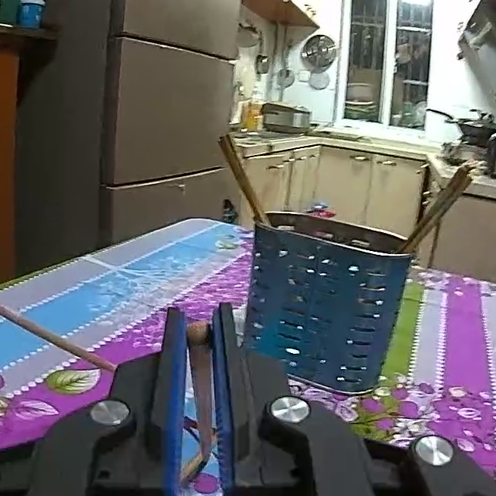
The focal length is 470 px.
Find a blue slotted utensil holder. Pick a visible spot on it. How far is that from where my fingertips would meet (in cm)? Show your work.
Where the fingertips would meet: at (204, 338), depth ≈ 12.9 cm
Blue slotted utensil holder: at (325, 292), depth ≈ 39.0 cm
Forward = object depth - fingertip depth = 39.0 - 12.9 = 26.1 cm
Right of the fingertips ≈ 10.7 cm
Down from the fingertips ≈ 3.5 cm
Distance = √(forward² + right² + down²) = √(26.1² + 10.7² + 3.5²) = 28.4 cm
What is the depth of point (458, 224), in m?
1.583
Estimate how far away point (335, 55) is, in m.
3.461
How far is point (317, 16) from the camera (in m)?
3.287
